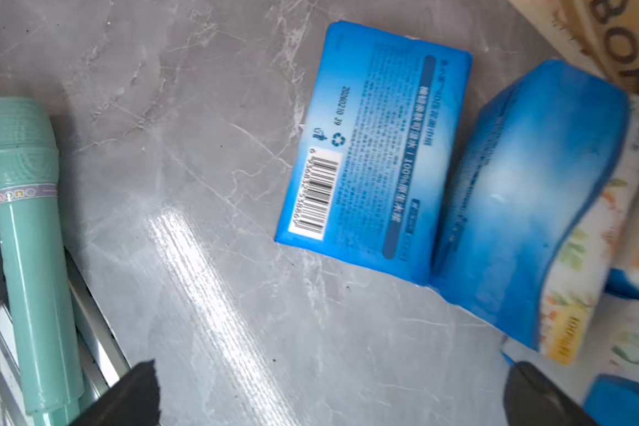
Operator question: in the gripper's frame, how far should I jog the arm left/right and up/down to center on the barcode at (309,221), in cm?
1.5 cm to the left, 2.5 cm down.
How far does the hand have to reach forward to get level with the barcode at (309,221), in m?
About 0.109 m.
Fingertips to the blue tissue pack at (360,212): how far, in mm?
About 112 mm.
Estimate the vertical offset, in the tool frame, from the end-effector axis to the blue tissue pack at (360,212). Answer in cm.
2.0 cm down.
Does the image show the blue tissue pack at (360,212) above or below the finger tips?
Above.
